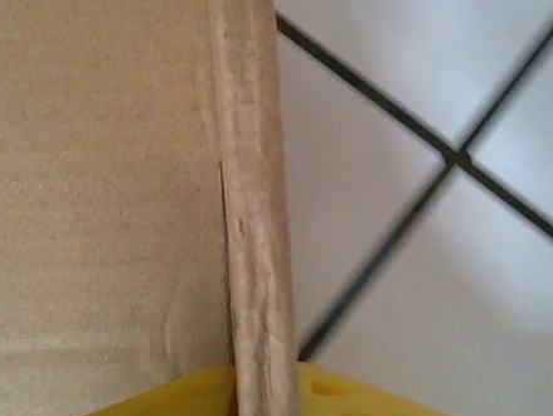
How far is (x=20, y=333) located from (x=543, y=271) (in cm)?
11.2

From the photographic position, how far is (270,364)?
0.064m

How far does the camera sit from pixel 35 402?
0.097 m

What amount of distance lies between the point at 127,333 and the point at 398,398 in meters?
0.055

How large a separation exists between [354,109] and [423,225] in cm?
3.0

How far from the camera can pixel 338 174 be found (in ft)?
0.368

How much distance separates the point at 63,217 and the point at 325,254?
0.057 metres

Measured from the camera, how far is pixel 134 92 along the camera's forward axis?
109mm

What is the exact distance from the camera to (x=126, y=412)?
7.0cm

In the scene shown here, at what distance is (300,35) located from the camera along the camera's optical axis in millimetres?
118

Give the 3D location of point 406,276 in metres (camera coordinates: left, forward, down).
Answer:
(-0.028, 0.108, 0.015)

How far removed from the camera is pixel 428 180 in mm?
113

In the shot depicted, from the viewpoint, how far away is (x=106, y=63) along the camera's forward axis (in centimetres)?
11.0

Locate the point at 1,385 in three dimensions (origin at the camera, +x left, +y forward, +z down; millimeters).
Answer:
(56, 97, 36)

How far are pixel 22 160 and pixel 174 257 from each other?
40mm

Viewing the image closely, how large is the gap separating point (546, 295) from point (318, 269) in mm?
50

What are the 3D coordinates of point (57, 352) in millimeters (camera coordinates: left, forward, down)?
(45, 99, 29)

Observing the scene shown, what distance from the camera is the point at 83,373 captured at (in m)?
0.099
